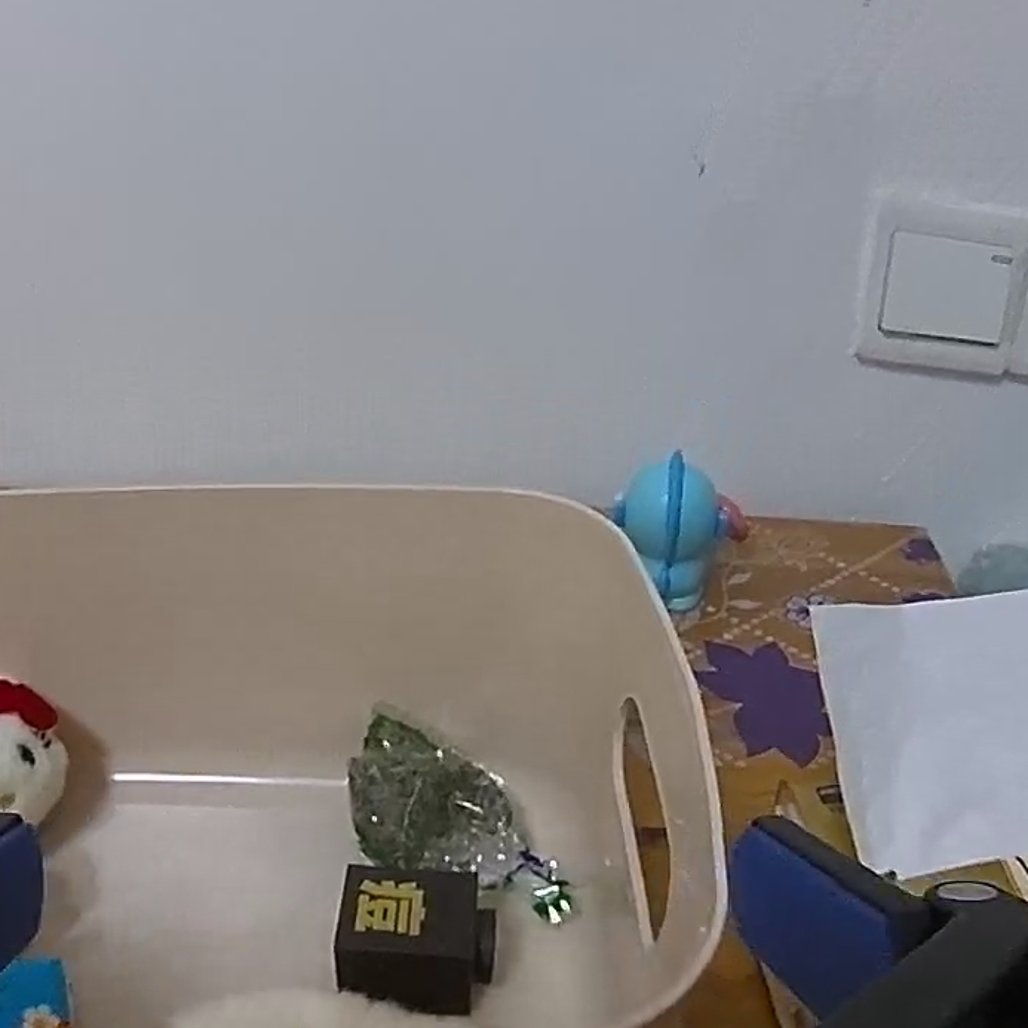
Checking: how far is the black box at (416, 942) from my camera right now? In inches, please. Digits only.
11.4
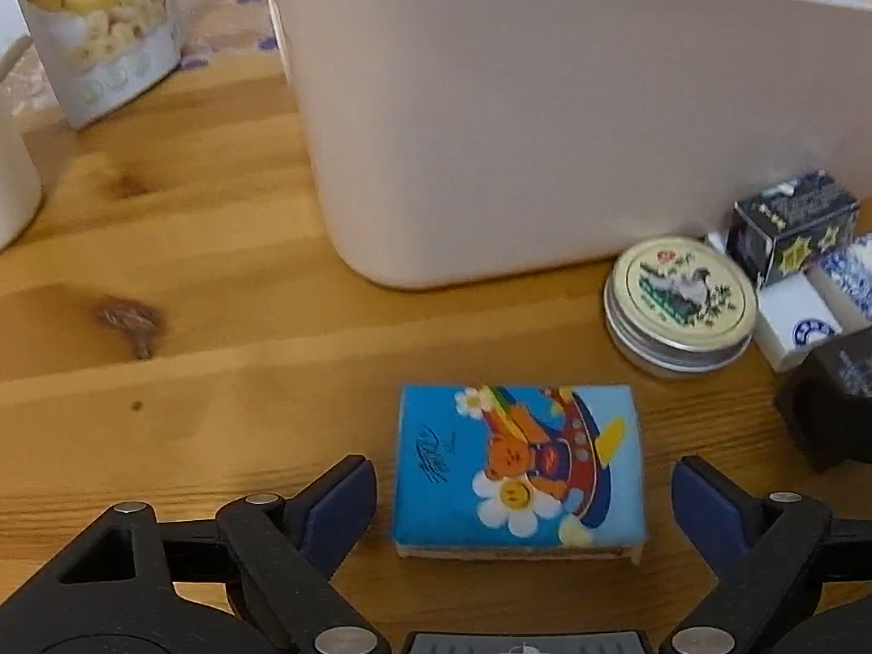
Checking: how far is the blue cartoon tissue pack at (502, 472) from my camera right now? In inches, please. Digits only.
5.5
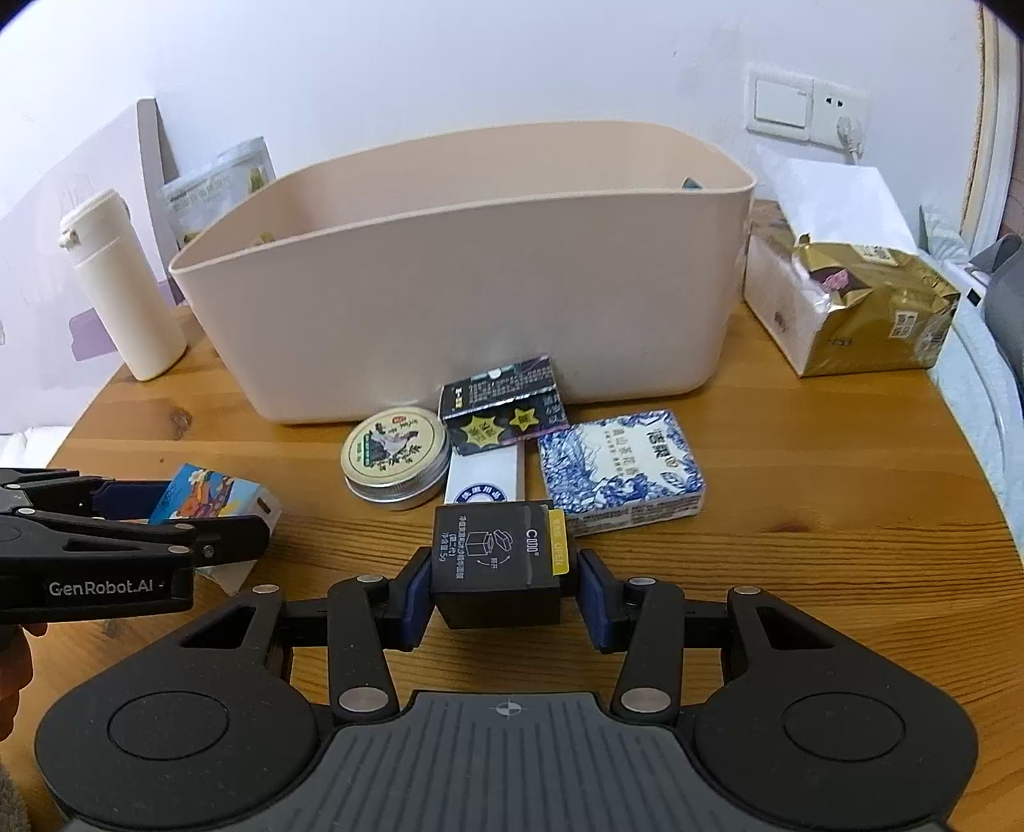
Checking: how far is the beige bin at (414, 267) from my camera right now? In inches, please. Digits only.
6.7
